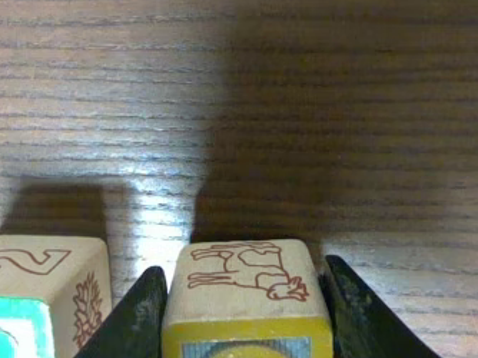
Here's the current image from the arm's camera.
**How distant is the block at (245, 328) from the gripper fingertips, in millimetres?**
15 mm.

